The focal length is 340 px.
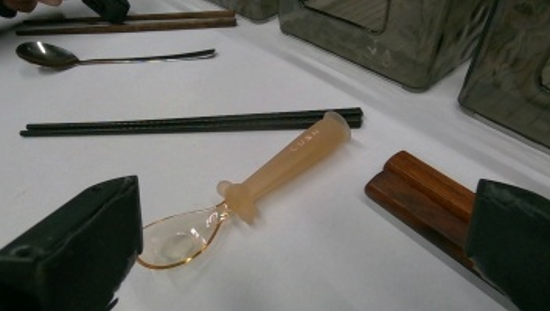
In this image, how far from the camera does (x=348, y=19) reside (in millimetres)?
238

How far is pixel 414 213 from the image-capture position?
0.152m

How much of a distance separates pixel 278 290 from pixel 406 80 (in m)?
0.159

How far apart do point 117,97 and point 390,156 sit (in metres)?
0.208

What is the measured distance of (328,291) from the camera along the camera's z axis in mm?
140

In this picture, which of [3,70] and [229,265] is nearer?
[229,265]

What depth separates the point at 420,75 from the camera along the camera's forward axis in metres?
0.217

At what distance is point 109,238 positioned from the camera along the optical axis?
71 millimetres

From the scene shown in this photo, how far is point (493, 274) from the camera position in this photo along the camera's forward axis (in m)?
0.078

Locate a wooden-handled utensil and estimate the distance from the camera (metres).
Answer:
(420, 192), 0.159 metres

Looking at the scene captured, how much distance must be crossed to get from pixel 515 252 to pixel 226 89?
8.35 inches

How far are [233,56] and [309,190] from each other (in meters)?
0.156

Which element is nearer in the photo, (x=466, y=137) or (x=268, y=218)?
(x=268, y=218)

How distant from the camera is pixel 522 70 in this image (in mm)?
171

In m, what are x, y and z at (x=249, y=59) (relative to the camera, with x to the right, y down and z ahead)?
(-0.021, -0.078, 0.278)

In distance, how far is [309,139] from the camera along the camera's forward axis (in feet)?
0.607

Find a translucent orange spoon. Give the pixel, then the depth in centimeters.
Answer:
[281, 165], 18.1 centimeters

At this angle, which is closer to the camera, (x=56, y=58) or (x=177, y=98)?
(x=177, y=98)

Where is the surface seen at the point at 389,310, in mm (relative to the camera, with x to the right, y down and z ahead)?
(45, 61, 132)
